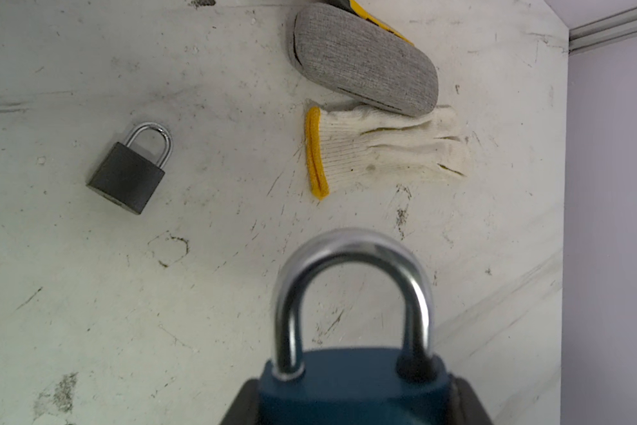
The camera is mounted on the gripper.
Relative to where the shackle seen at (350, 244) is in the frame, is the lock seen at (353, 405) up or down?
down
If someone dragged the dark grey padlock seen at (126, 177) to the shackle, would that drag bring the object closer to the camera or farther from it?
closer
Would getting the shackle to the grey case seen at (350, 54) involve moving it closer to the camera or farther from the camera?
farther
If the robot picked up the dark grey padlock, which horizontal direction would it need to carry it to reach the shackle?
right
i need to know: does the lock go farther from the camera or closer to the camera when it's moved to the dark grey padlock?
farther
Can you confirm whether the grey case seen at (350, 54) is narrower than 10cm? True or false?
true
